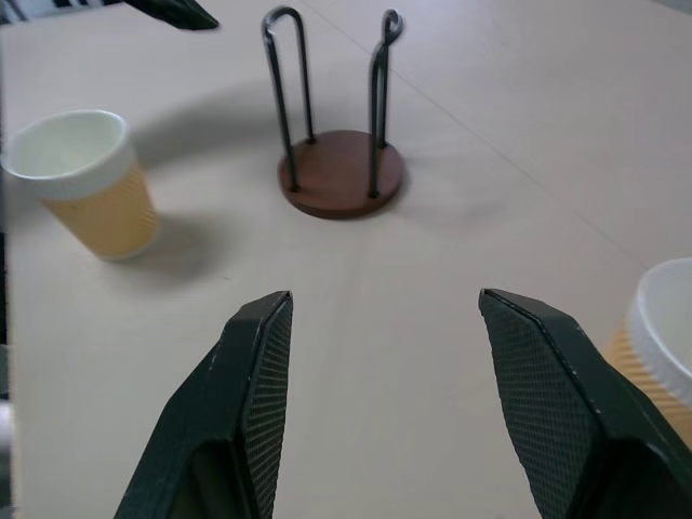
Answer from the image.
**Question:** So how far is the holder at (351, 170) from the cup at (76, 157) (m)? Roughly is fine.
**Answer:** 0.20

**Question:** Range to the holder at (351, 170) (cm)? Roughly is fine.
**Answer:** 36

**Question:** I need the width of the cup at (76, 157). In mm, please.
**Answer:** 69

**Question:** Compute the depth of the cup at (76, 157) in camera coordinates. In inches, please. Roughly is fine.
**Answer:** 11

